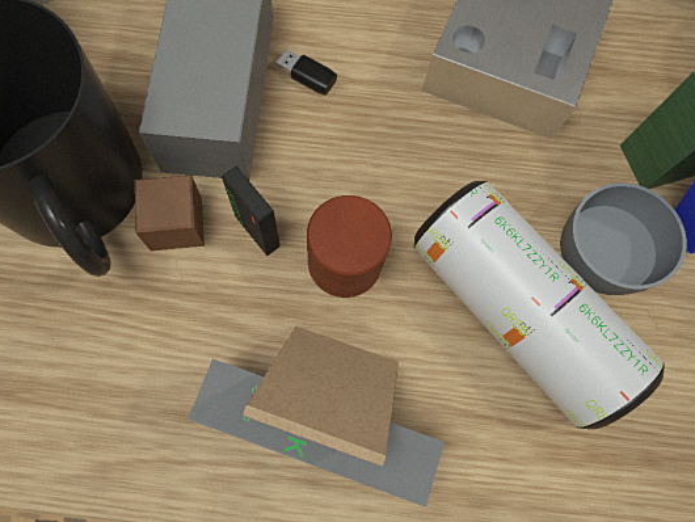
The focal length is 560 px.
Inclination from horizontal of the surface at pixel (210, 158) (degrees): 90°
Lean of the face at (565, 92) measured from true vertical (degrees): 90°
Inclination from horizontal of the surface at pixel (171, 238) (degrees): 90°
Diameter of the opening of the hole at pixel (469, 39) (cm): 1.9cm
